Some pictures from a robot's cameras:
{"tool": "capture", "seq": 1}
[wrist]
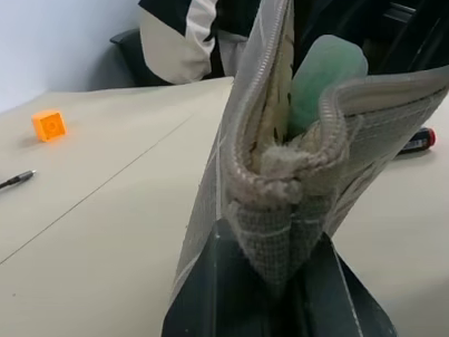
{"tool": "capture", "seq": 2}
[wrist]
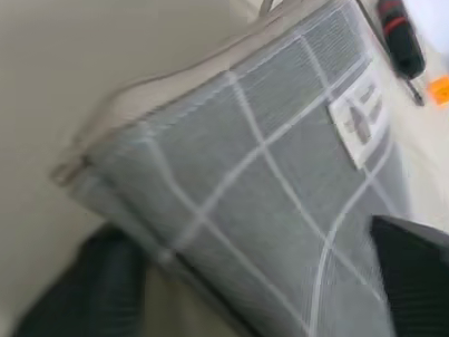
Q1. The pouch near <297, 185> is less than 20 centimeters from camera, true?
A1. yes

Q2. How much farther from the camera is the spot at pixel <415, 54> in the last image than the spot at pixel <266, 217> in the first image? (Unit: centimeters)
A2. 42.9

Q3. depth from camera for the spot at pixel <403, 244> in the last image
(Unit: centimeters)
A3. 9.3

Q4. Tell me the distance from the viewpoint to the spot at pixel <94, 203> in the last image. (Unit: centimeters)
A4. 7.6

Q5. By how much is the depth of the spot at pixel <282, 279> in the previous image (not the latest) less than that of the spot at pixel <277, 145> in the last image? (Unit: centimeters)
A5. 4.7

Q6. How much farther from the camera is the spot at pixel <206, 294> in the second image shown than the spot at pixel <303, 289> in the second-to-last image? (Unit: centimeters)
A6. 2.1

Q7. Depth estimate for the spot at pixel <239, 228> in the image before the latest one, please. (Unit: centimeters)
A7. 6.4

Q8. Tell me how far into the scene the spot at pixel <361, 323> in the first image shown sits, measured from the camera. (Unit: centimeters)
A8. 5.9

